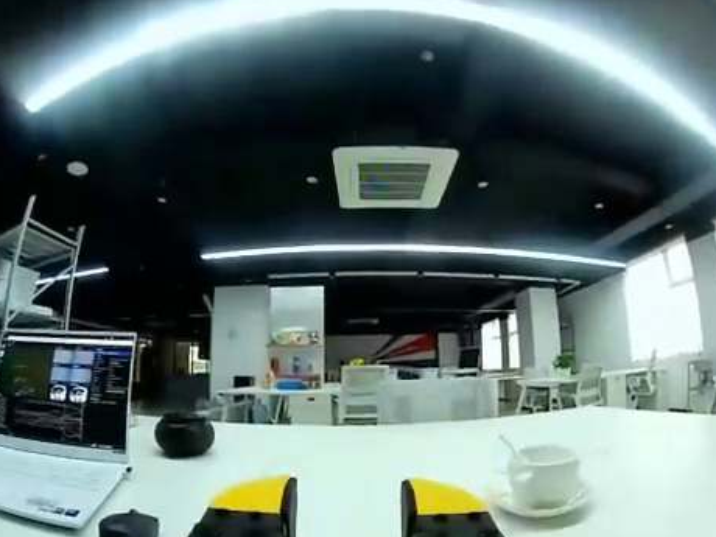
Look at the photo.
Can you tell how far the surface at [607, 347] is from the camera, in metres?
4.58 m
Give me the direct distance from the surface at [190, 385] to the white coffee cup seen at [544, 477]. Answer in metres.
5.47 m
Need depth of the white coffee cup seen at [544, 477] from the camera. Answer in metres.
0.27 m
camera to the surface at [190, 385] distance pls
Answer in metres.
4.60 m
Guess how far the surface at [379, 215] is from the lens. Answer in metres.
3.52 m
